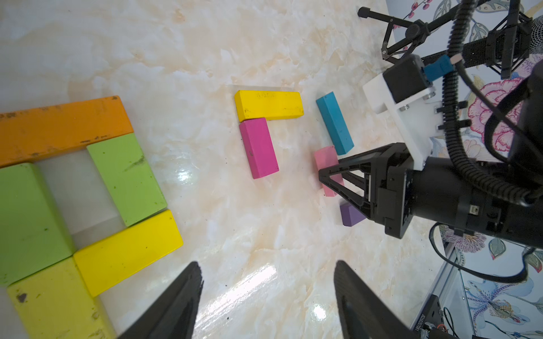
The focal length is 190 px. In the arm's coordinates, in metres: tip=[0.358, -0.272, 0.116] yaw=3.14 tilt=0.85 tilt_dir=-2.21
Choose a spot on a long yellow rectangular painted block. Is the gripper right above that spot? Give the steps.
Long yellow rectangular painted block: at (116, 257)
Where the gripper would land: (208, 240)
Offset right in the picture ≈ -0.067 m
Offset up in the picture ≈ -0.001 m
Picture right, in the arm's axes = (cos(yaw), sin(yaw)) = (cos(3.14), sin(3.14)) = (-1.000, 0.002)
Picture up, in the arm's axes = (-sin(yaw), cos(yaw)) = (-0.002, -1.000)
Move = offset right × picture right + offset up × picture up = -0.067 × (-1.000, 0.002) + (-0.001) × (-0.002, -1.000) = (0.067, 0.001) m
Target = tip + move = (0.358, -0.272) + (0.067, 0.001) = (0.425, -0.271) m
Length of the move = √(0.067² + 0.001²) = 0.067 m
Lined up (within 0.02 m)? 0.067 ≥ 0.02, so no
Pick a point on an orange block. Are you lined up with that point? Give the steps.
Orange block: at (44, 132)
Where the gripper would land: (208, 240)
Offset right in the picture ≈ -0.111 m
Offset up in the picture ≈ 0.075 m
Picture right, in the arm's axes = (cos(yaw), sin(yaw)) = (cos(3.14), sin(3.14)) = (-1.000, 0.002)
Picture up, in the arm's axes = (-sin(yaw), cos(yaw)) = (-0.002, -1.000)
Move = offset right × picture right + offset up × picture up = -0.111 × (-1.000, 0.002) + 0.075 × (-0.002, -1.000) = (0.111, -0.075) m
Target = tip + move = (0.358, -0.272) + (0.111, -0.075) = (0.469, -0.347) m
Length of the move = √(0.111² + (-0.075)²) = 0.134 m
Lined up (within 0.02 m)? 0.134 ≥ 0.02, so no
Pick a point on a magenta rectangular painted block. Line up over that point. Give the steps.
Magenta rectangular painted block: at (253, 128)
Where the gripper would land: (208, 240)
Offset right in the picture ≈ 0.038 m
Offset up in the picture ≈ 0.106 m
Picture right, in the arm's axes = (cos(yaw), sin(yaw)) = (cos(3.14), sin(3.14)) = (-1.000, 0.002)
Picture up, in the arm's axes = (-sin(yaw), cos(yaw)) = (-0.002, -1.000)
Move = offset right × picture right + offset up × picture up = 0.038 × (-1.000, 0.002) + 0.106 × (-0.002, -1.000) = (-0.038, -0.106) m
Target = tip + move = (0.358, -0.272) + (-0.038, -0.106) = (0.320, -0.378) m
Length of the move = √((-0.038)² + (-0.106)²) = 0.113 m
Already lined up (within 0.02 m)? 0.113 ≥ 0.02, so no
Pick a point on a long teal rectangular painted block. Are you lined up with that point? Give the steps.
Long teal rectangular painted block: at (327, 102)
Where the gripper would land: (208, 240)
Offset right in the picture ≈ 0.160 m
Offset up in the picture ≈ 0.168 m
Picture right, in the arm's axes = (cos(yaw), sin(yaw)) = (cos(3.14), sin(3.14)) = (-1.000, 0.002)
Picture up, in the arm's axes = (-sin(yaw), cos(yaw)) = (-0.002, -1.000)
Move = offset right × picture right + offset up × picture up = 0.160 × (-1.000, 0.002) + 0.168 × (-0.002, -1.000) = (-0.160, -0.168) m
Target = tip + move = (0.358, -0.272) + (-0.160, -0.168) = (0.198, -0.440) m
Length of the move = √((-0.160)² + (-0.168)²) = 0.232 m
Lined up (within 0.02 m)? 0.232 ≥ 0.02, so no
